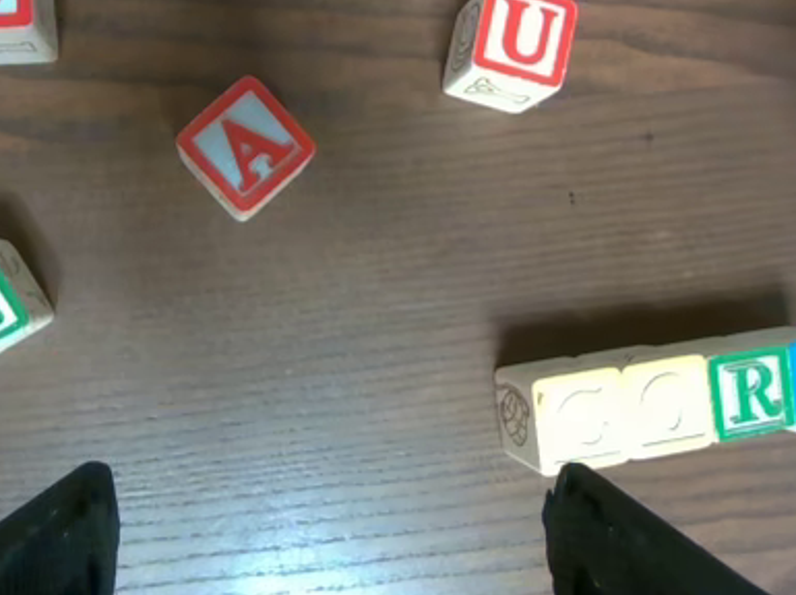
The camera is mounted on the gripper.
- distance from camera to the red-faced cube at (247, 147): 19.2 centimeters
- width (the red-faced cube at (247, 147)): 3.1 centimeters
